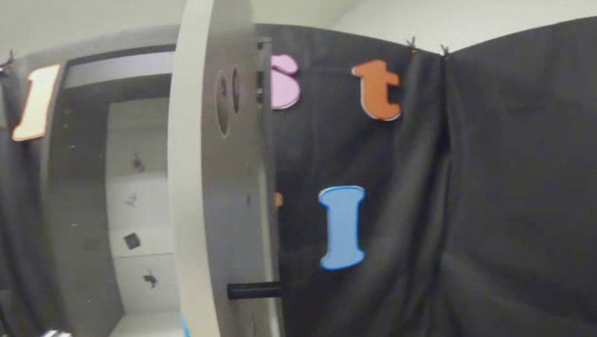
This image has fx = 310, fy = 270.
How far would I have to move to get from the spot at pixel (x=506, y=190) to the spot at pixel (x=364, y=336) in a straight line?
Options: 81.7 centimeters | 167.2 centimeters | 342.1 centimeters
81.7 centimeters
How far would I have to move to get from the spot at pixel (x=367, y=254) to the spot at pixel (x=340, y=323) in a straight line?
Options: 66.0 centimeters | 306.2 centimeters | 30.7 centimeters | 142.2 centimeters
30.7 centimeters
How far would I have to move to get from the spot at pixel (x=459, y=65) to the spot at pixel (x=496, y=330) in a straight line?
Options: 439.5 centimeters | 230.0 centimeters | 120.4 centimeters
120.4 centimeters
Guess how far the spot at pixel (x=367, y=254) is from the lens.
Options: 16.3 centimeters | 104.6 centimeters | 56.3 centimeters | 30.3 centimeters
104.6 centimeters
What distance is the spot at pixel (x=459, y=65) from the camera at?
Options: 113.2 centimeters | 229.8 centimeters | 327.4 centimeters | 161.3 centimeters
113.2 centimeters
